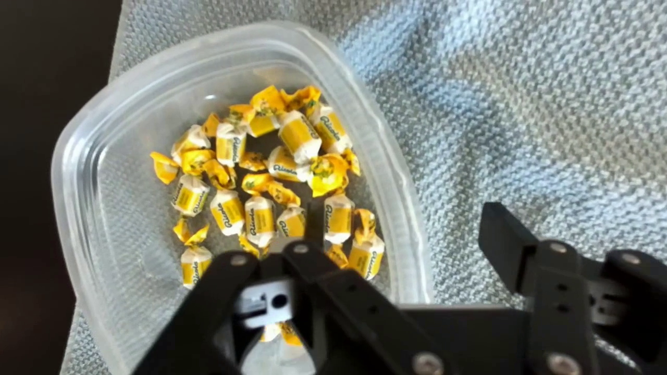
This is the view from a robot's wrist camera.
Q1. What's the camera depth reading for the bowl at pixel column 75, row 166?
A1. ~20.0 cm

Q2. What's the camera's distance to pixel column 571, row 335?
A2. ~7.7 cm

Q3. For the log: distance between pixel column 105, row 25 and the bowl at pixel column 75, row 166?
A3. ~10.4 cm

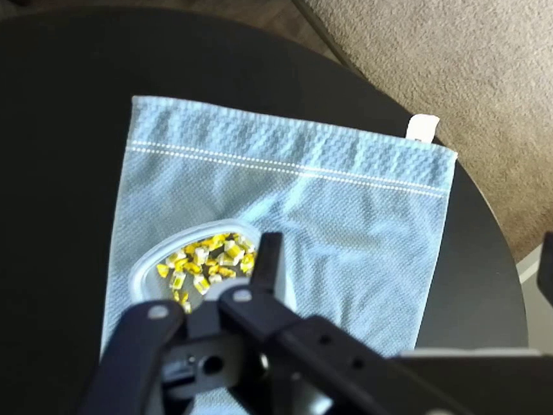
Q4. What's the camera depth reading for the bowl at pixel column 161, row 250?
A4. ~56.9 cm

Q5. What's the camera's distance to pixel column 478, row 45?
A5. ~137.4 cm

Q6. For the log: distance between pixel column 18, row 46 and the bowl at pixel column 161, row 250?
A6. ~27.5 cm

